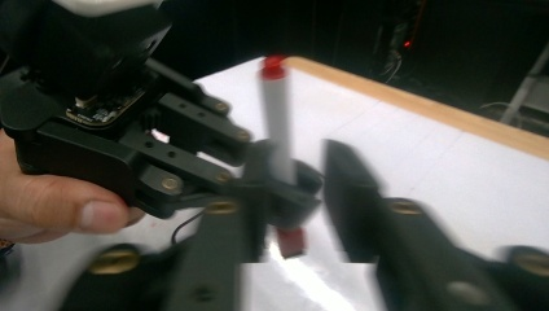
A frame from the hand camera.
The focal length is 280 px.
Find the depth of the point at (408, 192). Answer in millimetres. Close to 283 millimetres.
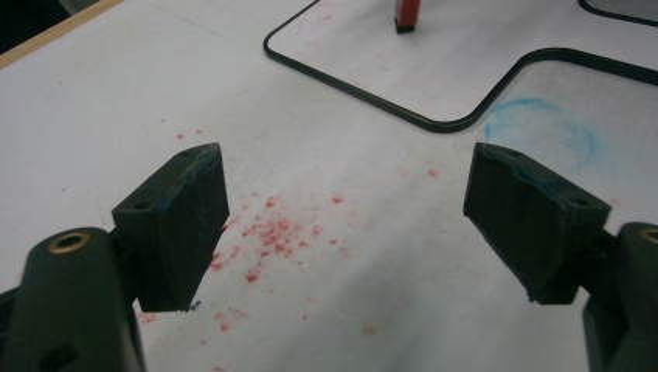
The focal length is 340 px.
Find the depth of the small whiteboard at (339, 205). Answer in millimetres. Close to 156 millimetres.
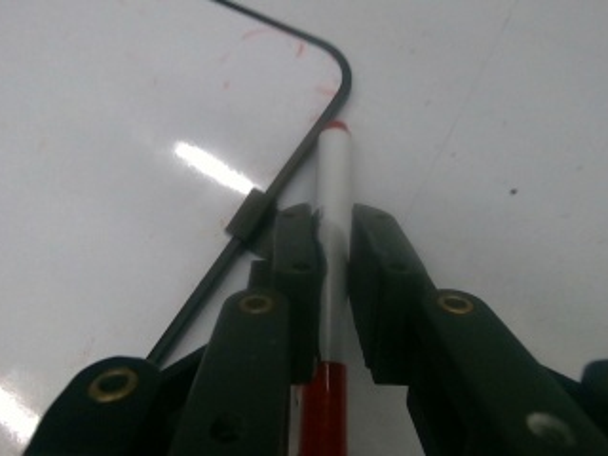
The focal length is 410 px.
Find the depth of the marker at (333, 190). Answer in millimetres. Close to 109 millimetres.
